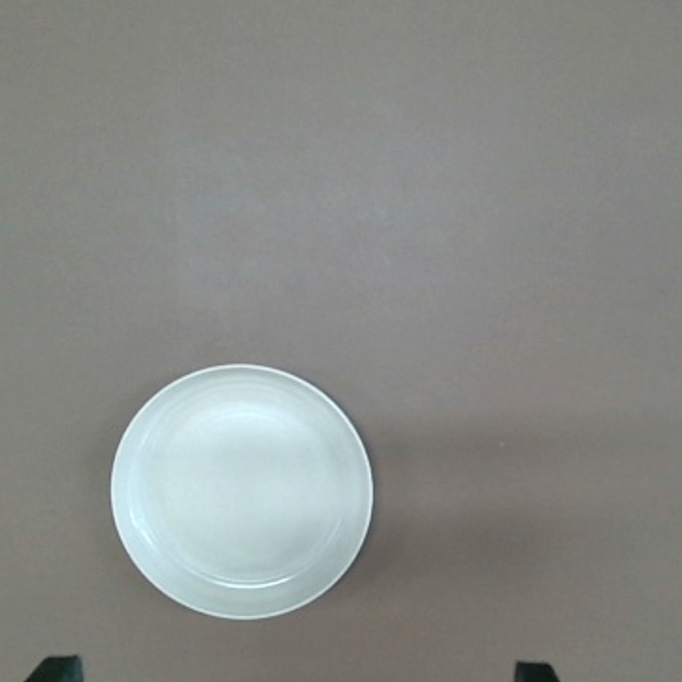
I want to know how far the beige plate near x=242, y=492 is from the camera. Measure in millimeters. 572 mm
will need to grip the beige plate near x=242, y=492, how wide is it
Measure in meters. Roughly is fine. 0.20 m
